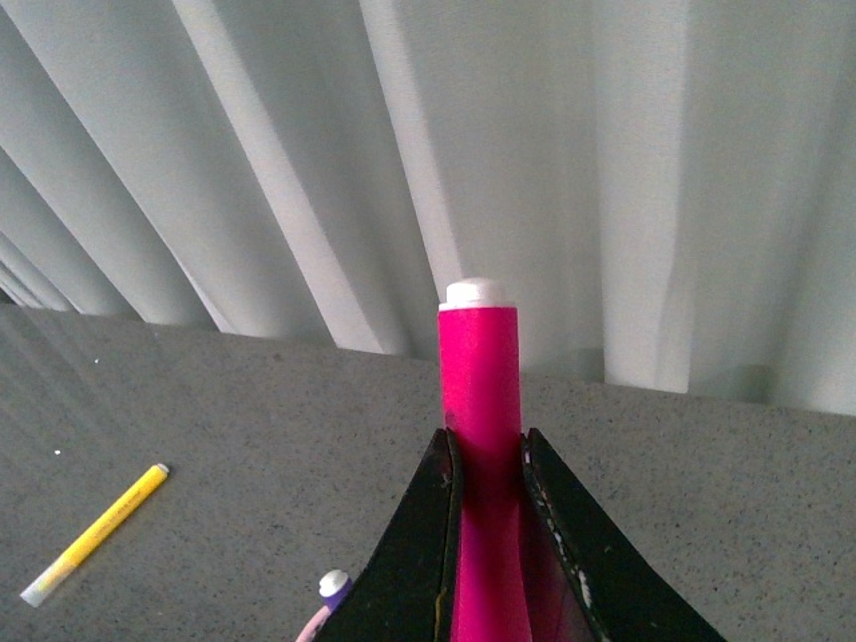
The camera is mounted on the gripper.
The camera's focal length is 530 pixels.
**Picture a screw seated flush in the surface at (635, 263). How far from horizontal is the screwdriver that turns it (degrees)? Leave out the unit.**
4

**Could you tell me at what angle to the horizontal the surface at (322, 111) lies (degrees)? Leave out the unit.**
89

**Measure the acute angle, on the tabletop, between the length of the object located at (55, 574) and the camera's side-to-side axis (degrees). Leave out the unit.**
56

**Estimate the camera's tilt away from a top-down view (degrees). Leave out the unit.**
52

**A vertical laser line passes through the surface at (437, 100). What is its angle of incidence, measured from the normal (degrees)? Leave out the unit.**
87

